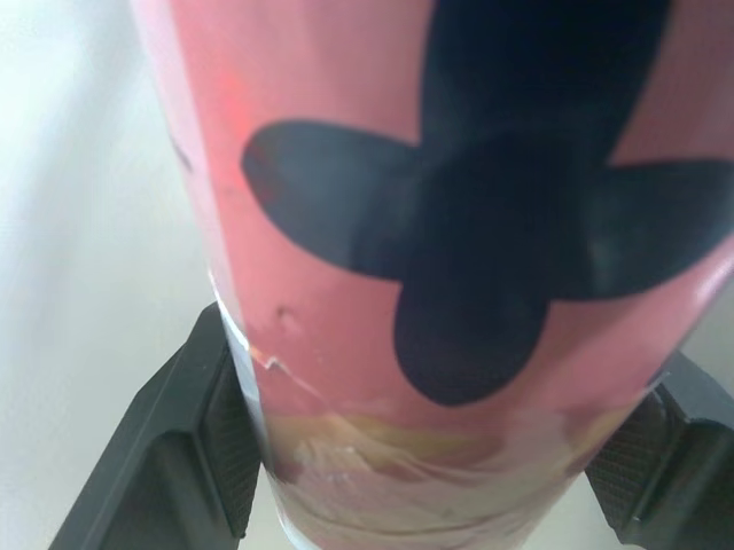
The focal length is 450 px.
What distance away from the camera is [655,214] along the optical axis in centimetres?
4.6

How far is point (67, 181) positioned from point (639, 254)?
6.24 inches

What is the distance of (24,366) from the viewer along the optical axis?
126 millimetres

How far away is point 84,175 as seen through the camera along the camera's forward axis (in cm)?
14.2

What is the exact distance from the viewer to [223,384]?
0.202 ft

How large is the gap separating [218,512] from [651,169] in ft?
0.225

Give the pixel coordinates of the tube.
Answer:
(459, 229)

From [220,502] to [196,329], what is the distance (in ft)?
0.083

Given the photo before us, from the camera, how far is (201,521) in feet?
0.202

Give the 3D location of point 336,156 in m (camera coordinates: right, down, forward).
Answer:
(-0.003, -0.011, 0.043)

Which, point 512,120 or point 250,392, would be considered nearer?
point 512,120

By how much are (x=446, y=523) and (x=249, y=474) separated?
0.100 feet

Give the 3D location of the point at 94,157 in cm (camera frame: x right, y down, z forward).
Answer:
(-8.8, -3.7, 14.3)

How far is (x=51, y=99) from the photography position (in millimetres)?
149

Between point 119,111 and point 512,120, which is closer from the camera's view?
point 512,120

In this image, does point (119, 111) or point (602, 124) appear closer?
point (602, 124)

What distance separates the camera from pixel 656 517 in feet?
0.206

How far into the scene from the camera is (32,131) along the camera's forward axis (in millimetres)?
147
